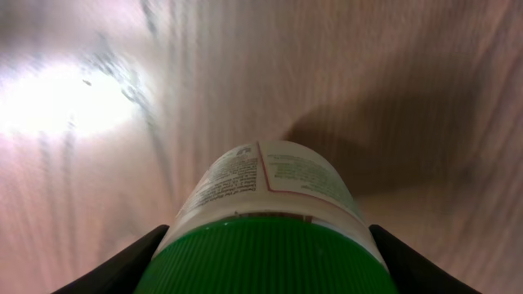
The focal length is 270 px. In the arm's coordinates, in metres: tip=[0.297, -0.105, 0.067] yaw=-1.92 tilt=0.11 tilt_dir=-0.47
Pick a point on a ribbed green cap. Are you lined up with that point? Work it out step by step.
Ribbed green cap: pixel (243, 254)
Where the gripper would land: (260, 158)
Error right in the picture ≈ -0.004 m
Error up in the picture ≈ 0.024 m (measured in the arm's xy plane; from this camera angle, the point appears below the landing spot)
Picture right, in the arm's axes = (cos(yaw), sin(yaw)) = (cos(-1.92), sin(-1.92)) = (-0.342, -0.940)
Picture up, in the arm's axes = (-sin(yaw), cos(yaw)) = (0.940, -0.342)
Move = error right × picture right + error up × picture up = -0.004 × (-0.342, -0.940) + 0.024 × (0.940, -0.342) = (0.024, -0.004) m
New position = tip + move = (0.297, -0.105) + (0.024, -0.004) = (0.321, -0.109) m
Distance to move = √(0.024² + (-0.004)²) = 0.024 m
Lined up (within 0.02 m)? 0.024 ≥ 0.02, so no
